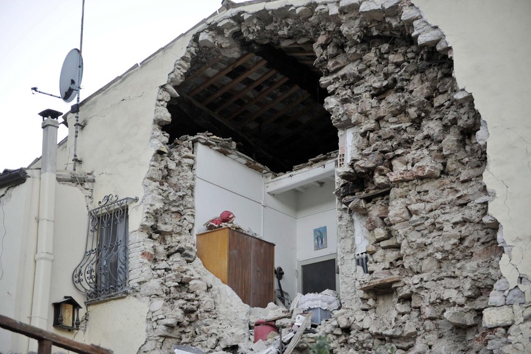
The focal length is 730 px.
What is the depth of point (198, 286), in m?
10.352
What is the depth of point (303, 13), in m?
9.953
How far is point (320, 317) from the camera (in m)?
9.500
